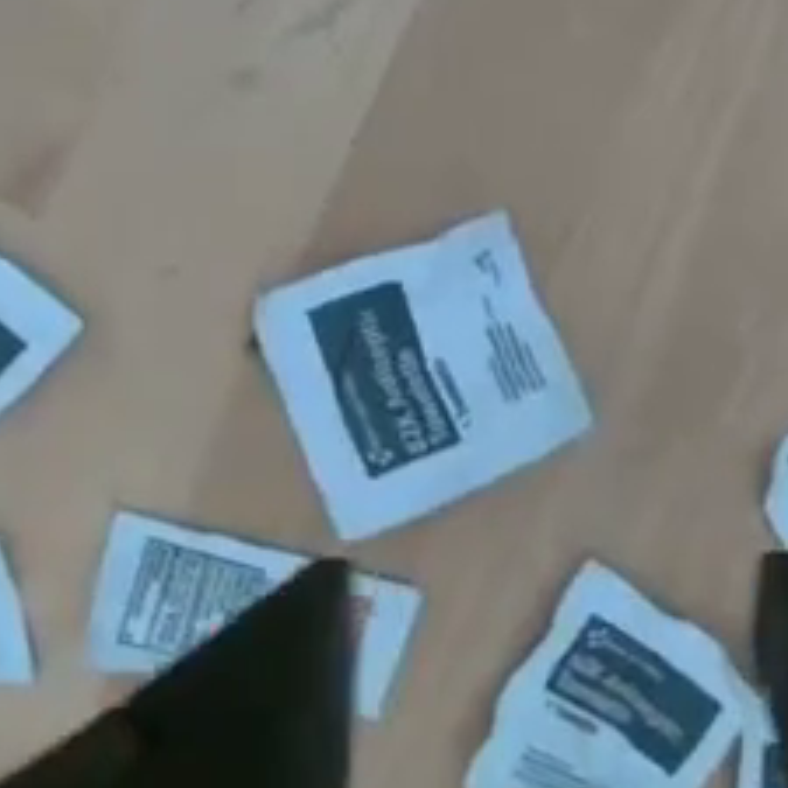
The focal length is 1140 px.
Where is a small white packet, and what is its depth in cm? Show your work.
Location: (429, 390)
Edges: (291, 425), (548, 322)
Apparent size = √((548 - 291)² + (425 - 322)²) = 277 px
Physical size ≈ 5.5 cm
Distance = focal length · physical size / apparent size = 1140 · 5.5 / 277 = 22.6 cm
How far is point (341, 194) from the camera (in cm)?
21.7
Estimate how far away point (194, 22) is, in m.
0.208
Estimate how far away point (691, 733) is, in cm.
24.9
